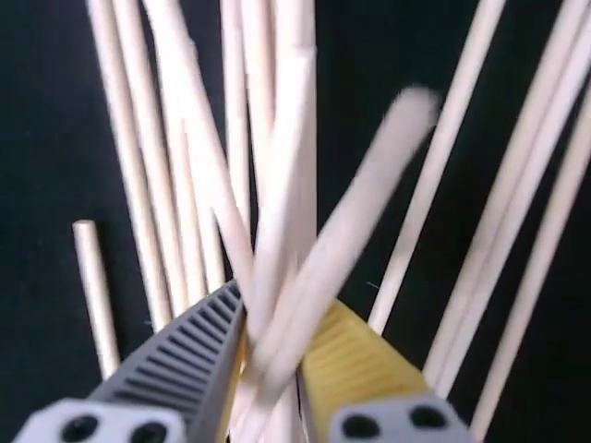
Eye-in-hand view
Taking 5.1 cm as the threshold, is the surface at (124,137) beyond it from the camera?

yes

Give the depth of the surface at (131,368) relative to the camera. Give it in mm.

87 mm

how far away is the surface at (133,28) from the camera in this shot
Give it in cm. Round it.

11 cm

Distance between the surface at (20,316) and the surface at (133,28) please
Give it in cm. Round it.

10 cm

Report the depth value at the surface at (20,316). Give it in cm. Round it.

14 cm

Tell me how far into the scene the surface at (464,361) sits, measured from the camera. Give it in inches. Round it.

6 in

